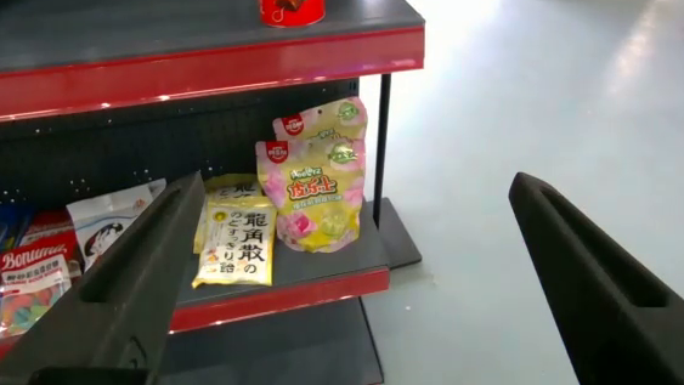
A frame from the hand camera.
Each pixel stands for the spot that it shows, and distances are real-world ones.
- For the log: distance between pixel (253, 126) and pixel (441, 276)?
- roughly 81.3 centimetres
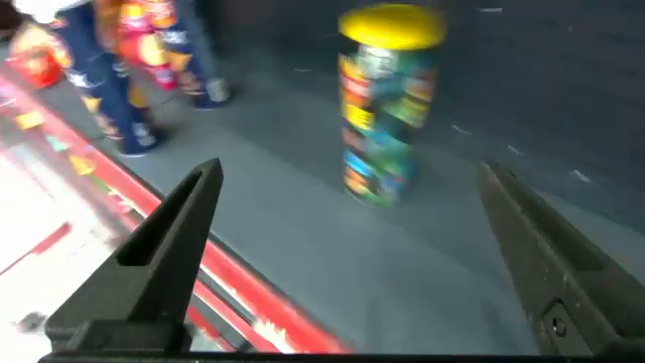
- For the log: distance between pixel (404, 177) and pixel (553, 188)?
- roughly 19.0 centimetres
